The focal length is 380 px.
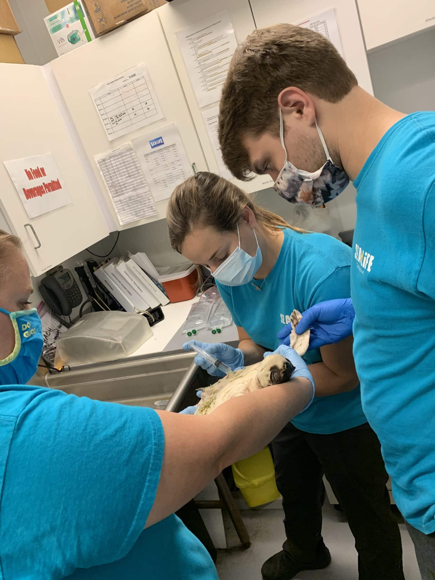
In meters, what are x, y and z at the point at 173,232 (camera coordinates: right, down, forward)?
(-0.15, -0.19, 1.27)

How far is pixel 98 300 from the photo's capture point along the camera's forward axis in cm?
247

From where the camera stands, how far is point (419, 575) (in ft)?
5.05

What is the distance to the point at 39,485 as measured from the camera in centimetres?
48

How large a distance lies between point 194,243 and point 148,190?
1142mm

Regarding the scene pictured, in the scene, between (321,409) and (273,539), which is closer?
(321,409)

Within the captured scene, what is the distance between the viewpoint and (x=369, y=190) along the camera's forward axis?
65cm

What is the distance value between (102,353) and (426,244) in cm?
175

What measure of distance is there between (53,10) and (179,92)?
2.99ft

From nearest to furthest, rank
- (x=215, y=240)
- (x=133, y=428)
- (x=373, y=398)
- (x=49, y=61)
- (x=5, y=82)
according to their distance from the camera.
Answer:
1. (x=133, y=428)
2. (x=373, y=398)
3. (x=215, y=240)
4. (x=5, y=82)
5. (x=49, y=61)

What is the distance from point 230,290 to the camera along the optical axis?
4.56 feet

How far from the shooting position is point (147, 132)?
213 cm

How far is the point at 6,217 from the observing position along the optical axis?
177 cm

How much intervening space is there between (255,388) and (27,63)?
9.21 feet

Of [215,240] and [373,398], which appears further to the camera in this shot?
[215,240]

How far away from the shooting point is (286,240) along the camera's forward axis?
3.94 feet

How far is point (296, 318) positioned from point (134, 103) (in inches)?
64.0

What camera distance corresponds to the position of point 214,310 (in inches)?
85.3

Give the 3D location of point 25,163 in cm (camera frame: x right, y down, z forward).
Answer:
(-95, -63, 189)

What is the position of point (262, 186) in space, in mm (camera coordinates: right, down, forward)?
(243, -554, 2037)

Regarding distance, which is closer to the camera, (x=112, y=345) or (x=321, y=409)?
(x=321, y=409)

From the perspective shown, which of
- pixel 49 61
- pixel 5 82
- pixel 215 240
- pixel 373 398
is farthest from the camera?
pixel 49 61

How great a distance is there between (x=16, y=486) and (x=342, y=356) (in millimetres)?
885
